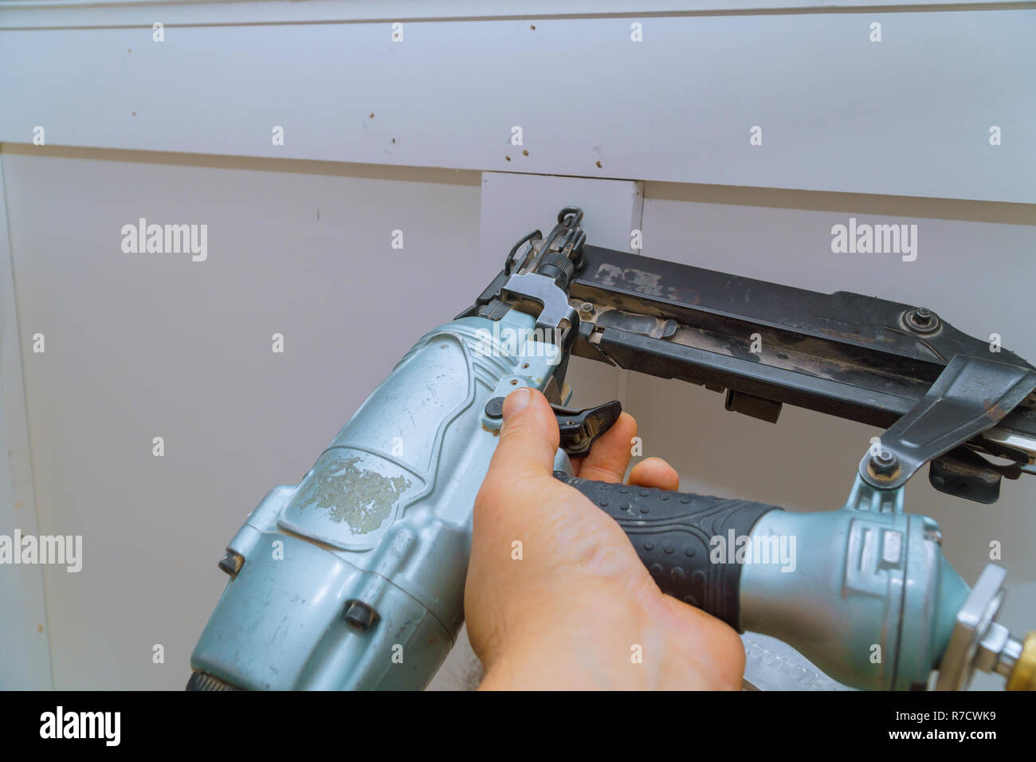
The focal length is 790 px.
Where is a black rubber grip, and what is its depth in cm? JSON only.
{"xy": [680, 540], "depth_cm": 30.4}
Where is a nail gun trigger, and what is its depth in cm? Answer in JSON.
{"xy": [586, 425], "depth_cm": 36.7}
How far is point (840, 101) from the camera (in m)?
0.39
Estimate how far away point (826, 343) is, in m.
0.36
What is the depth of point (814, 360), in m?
0.37
